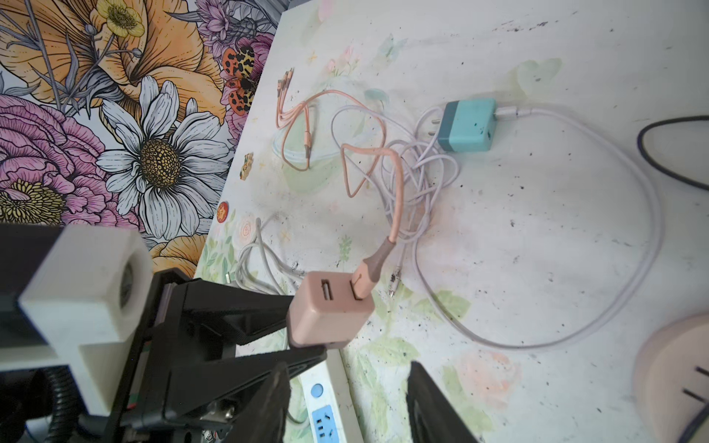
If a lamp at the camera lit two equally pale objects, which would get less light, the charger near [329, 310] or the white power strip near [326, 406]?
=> the white power strip
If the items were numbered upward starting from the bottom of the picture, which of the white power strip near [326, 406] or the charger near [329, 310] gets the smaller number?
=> the white power strip
